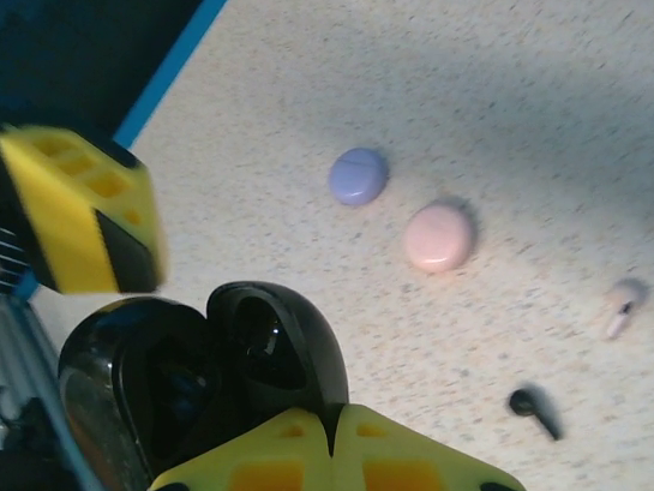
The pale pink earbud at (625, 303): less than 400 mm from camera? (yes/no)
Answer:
yes
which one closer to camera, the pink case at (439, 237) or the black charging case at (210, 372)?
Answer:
the black charging case
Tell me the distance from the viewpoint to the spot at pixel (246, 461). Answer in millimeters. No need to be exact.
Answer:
around 69 mm
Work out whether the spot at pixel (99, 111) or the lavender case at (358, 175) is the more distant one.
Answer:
the spot at pixel (99, 111)
